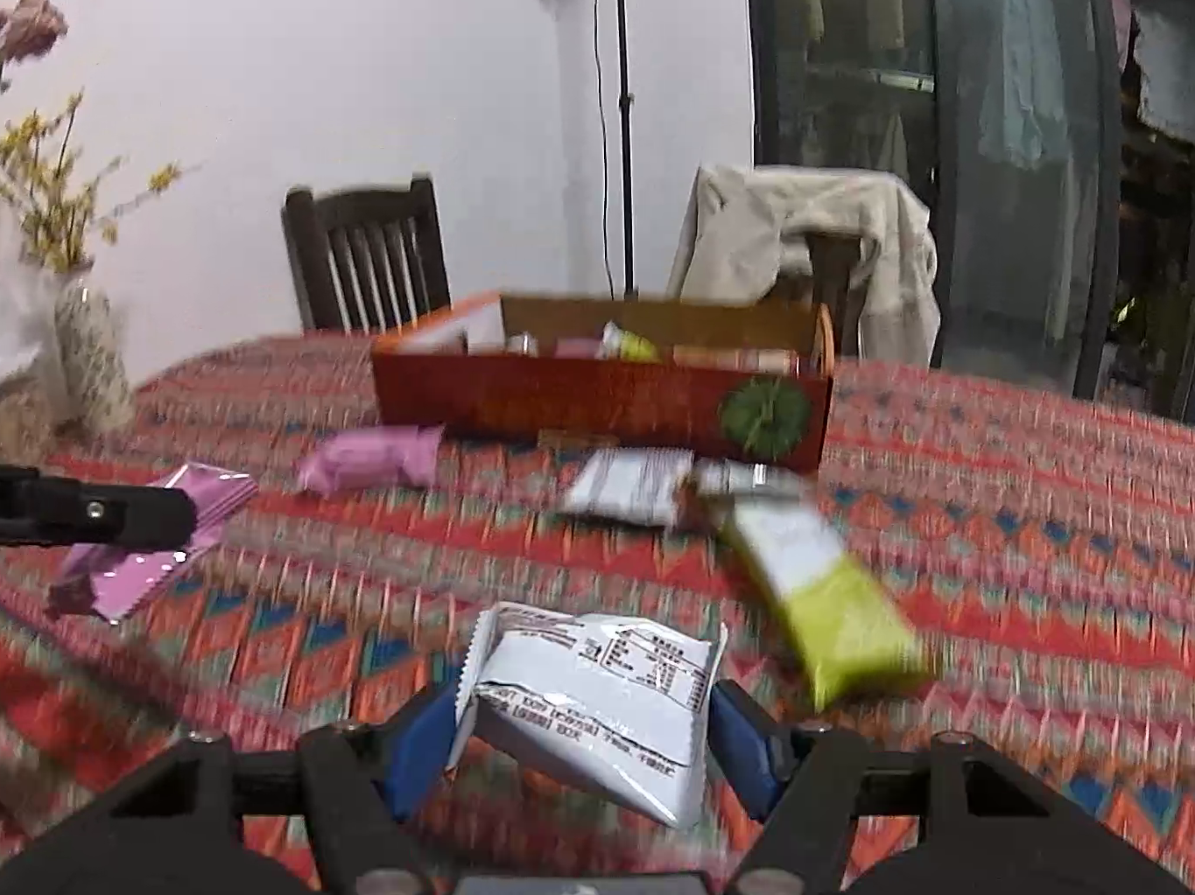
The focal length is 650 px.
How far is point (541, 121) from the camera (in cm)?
162.2
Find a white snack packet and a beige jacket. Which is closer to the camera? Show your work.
White snack packet: pixel (608, 716), depth: about 12.8 cm
Beige jacket: pixel (803, 203), depth: about 111.3 cm
Compare the depths: 12.8 < 111.3
Closer: white snack packet
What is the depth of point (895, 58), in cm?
139.8
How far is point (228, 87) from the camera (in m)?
0.687
